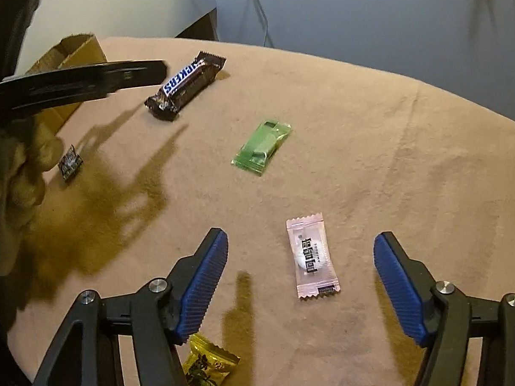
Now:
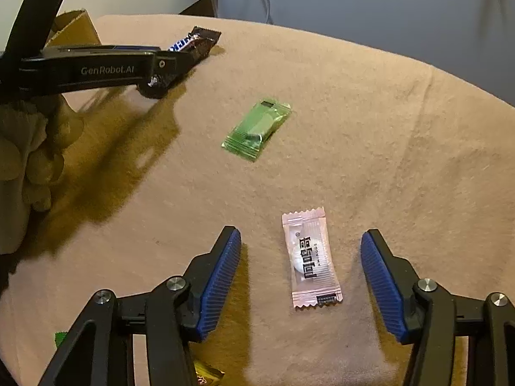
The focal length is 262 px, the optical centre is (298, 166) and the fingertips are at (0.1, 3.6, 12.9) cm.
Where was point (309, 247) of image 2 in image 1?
[310, 246]
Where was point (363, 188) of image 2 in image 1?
[355, 195]
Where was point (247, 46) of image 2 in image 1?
[249, 70]
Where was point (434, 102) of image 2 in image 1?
[420, 116]
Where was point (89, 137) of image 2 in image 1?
[107, 156]
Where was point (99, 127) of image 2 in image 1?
[116, 146]
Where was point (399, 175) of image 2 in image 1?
[387, 183]
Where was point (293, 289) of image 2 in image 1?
[297, 283]
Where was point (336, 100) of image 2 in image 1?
[331, 118]
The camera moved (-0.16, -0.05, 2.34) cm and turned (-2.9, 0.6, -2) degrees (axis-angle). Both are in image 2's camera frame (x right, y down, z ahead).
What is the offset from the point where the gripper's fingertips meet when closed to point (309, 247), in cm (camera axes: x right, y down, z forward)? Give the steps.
Same point in image 1: (310, 246)
Lens distortion: too large to triangulate
Estimated depth ≈ 12.1 cm
Right of the camera ≈ 0.6 cm
Down from the camera ≈ 3.9 cm
From the fingertips = (right, down, depth) − fingertips = (0.6, 3.9, 12.1) − (0.1, 3.6, 12.9) = (0.5, 0.3, -0.8) cm
Would the fingertips close on that exact spot? yes
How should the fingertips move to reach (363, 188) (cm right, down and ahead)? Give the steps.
Same point in image 1: (355, 195)
Lens distortion: small
Without the rotation = (355, 195) rotated by (2.9, -0.6, 2) degrees = (351, 184)
Shift in x = 351 − 363 = -12 px
Pixels from centre = 351 − 298 = 53 px
Depth = (focal length × move right − pixels from centre × move ahead) ÷ shift = (262 × (-0.16) − 53 × 2.34) ÷ (-12) = (-41.92 − 124.02) ÷ (-12) = -165.94 ÷ (-12) = 13.8 cm
Right of the camera = (x − centre x) × depth ÷ focal length = (363 − 298) × 13.8 ÷ 262 = 3.4 cm
Down from the camera = (y − centre y) × depth ÷ focal length = (188 − 166) × 13.8 ÷ 262 = 1.2 cm
From the fingertips = (right, down, depth) − fingertips = (3.4, 1.2, 13.8) − (0.1, 3.6, 12.9) = (3.3, -2.4, 0.9) cm
Would the fingertips close on that exact spot? no
